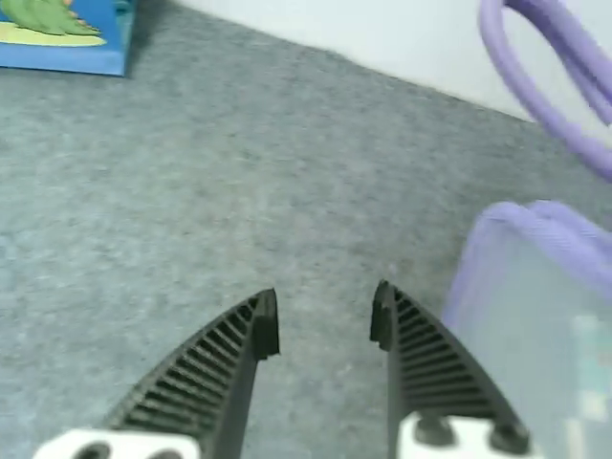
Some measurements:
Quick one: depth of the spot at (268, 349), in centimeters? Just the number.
12.1
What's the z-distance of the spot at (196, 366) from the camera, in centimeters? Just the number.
9.5
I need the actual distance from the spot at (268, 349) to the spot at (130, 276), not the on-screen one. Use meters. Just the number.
0.231
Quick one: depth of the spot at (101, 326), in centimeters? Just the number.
31.0
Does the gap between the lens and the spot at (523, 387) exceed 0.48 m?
no
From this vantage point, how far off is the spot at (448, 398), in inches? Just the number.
3.3
